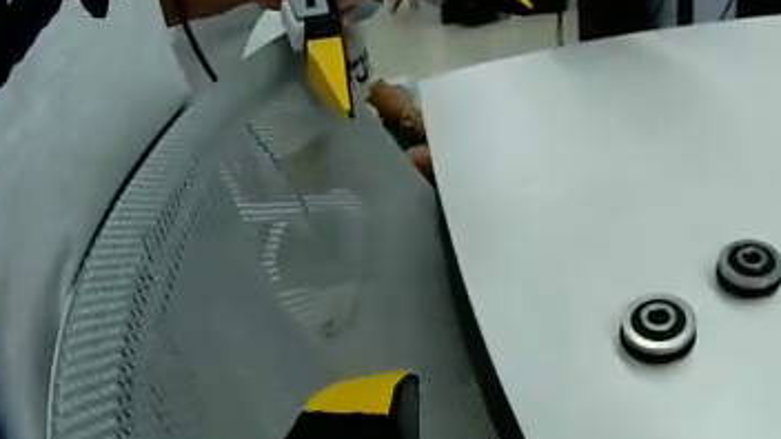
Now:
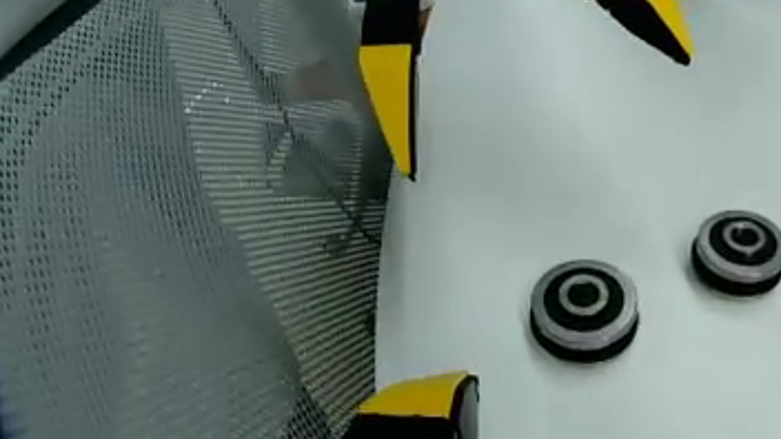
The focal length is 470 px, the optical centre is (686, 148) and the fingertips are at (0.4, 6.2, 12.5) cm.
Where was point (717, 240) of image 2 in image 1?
[734, 262]
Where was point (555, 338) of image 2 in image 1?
[640, 347]
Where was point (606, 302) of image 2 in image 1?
[674, 320]
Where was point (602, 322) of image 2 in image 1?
[673, 334]
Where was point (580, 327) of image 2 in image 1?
[657, 338]
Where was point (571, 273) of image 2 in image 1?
[647, 303]
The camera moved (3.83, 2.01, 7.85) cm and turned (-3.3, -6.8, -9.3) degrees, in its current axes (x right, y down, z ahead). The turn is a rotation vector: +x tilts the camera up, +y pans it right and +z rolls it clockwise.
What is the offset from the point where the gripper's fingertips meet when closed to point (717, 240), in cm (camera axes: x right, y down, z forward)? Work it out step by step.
Match in image 1: (734, 262)
Lens distortion: small
With the camera's turn undone = (734, 262) rotated by (3.3, 6.8, 9.3) degrees = (773, 246)
Parallax in x = 773 − 717 = 56 px
Pixels from centre = 773 − 686 = 87 px
Depth = (focal length × move right − pixels from centre × move ahead) ÷ parallax = (470 × 3.83 − 87 × 7.85) ÷ 56 = (1800.1 − 682.95) ÷ 56 = 1117.15 ÷ 56 = 19.9 cm
Right of the camera = (x − centre x) × depth ÷ focal length = (717 − 686) × 19.9 ÷ 470 = 1.3 cm
Down from the camera = (y − centre y) × depth ÷ focal length = (240 − 148) × 19.9 ÷ 470 = 3.9 cm
From the fingertips = (right, down, depth) − fingertips = (1.3, 3.9, 19.9) − (0.4, 6.2, 12.5) = (0.9, -2.3, 7.4) cm
Would closing now pinch that exact spot? no
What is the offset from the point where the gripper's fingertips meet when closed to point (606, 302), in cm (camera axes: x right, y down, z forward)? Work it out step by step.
Match in image 1: (674, 320)
Lens distortion: small
With the camera's turn undone = (674, 320) rotated by (3.3, 6.8, 9.3) degrees = (704, 290)
Parallax in x = 704 − 606 = 98 px
Pixels from centre = 704 − 686 = 18 px
Depth = (focal length × move right − pixels from centre × move ahead) ÷ parallax = (470 × 3.83 − 18 × 7.85) ÷ 98 = (1800.1 − 141.3) ÷ 98 = 1658.8 ÷ 98 = 16.9 cm
Right of the camera ≈ -3.0 cm
Down from the camera ≈ 5.8 cm
From the fingertips = (right, down, depth) − fingertips = (-3.0, 5.8, 16.9) − (0.4, 6.2, 12.5) = (-3.4, -0.4, 4.4) cm
Would closing now pinch that exact spot? no
